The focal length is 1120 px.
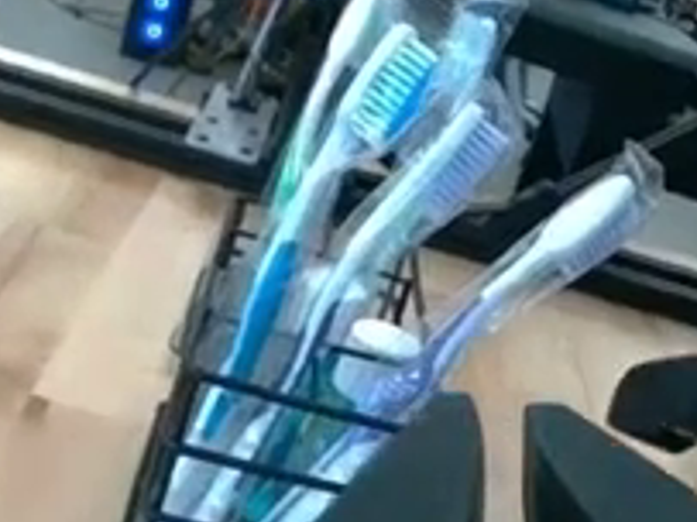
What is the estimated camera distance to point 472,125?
12.32 inches

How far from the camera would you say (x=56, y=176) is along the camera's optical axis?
0.74 meters

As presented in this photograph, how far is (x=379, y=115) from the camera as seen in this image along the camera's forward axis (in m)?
0.32

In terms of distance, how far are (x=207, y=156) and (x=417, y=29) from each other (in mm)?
532

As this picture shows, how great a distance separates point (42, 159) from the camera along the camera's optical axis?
759 mm

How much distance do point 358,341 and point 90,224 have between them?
0.37 metres

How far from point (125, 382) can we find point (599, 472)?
0.46 metres

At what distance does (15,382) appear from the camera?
1.628 ft

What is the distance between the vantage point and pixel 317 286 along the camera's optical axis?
1.110 feet

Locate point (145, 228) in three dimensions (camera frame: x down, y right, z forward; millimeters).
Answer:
(-21, -127, 709)

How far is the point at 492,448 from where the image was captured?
0.58 meters

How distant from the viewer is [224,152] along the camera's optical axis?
2.740 ft

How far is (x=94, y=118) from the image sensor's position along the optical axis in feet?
2.72

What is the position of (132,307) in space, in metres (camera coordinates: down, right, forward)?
(0.025, -0.115, 0.600)

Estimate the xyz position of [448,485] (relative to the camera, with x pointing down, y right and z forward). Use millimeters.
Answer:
(17, 8, 84)

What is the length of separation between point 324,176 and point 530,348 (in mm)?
443
